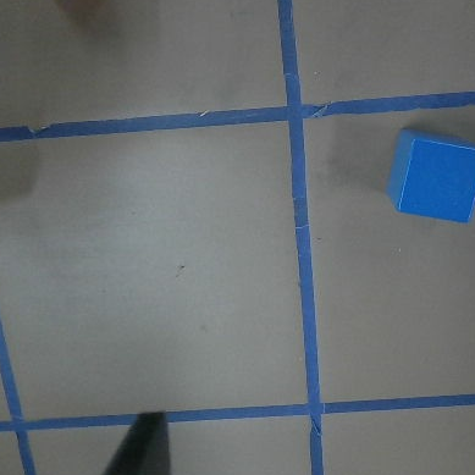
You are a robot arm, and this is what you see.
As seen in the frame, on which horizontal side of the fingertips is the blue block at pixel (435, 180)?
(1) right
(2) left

1

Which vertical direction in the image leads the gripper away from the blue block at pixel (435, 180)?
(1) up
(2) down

2

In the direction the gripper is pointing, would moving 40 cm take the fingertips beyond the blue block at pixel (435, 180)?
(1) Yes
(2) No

1

